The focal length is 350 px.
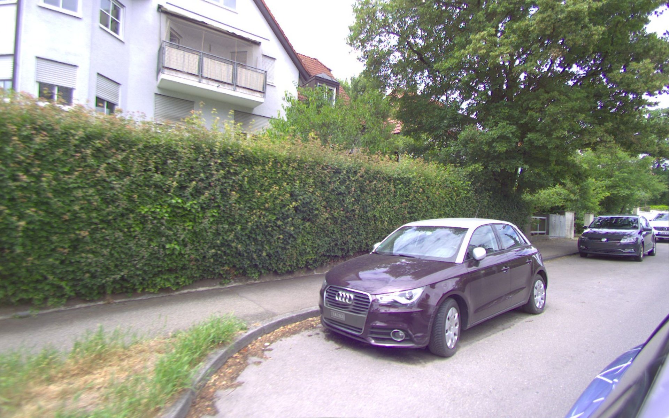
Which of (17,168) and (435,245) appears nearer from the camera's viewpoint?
(17,168)

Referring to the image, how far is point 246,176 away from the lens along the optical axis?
5.91 m

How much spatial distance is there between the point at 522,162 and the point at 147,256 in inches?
417

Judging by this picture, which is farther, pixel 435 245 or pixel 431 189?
pixel 431 189

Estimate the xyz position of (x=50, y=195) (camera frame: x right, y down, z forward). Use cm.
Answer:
(-336, -11, 415)

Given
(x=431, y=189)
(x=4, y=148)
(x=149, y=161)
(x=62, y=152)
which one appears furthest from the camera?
(x=431, y=189)

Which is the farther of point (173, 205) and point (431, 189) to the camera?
point (431, 189)

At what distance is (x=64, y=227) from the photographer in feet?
14.3

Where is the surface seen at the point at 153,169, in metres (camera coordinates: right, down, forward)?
(-2.56, -0.50, 5.03)

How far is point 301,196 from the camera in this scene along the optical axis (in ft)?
21.3

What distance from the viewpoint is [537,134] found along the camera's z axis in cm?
1004

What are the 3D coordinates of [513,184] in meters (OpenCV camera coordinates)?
(7.64, -0.85, 14.45)

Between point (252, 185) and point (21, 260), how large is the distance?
10.3ft

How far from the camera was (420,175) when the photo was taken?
917 centimetres

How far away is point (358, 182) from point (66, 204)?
522 cm

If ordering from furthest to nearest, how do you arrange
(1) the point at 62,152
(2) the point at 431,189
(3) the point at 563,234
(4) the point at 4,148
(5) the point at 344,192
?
(3) the point at 563,234, (2) the point at 431,189, (5) the point at 344,192, (1) the point at 62,152, (4) the point at 4,148

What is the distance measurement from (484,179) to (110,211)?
1033cm

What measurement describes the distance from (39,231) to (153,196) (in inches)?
52.5

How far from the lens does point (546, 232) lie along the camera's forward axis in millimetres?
16252

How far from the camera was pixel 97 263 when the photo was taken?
4.59 meters

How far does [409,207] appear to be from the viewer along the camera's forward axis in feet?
28.5

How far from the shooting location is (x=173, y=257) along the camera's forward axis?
5.27 meters

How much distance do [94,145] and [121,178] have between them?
1.66 feet
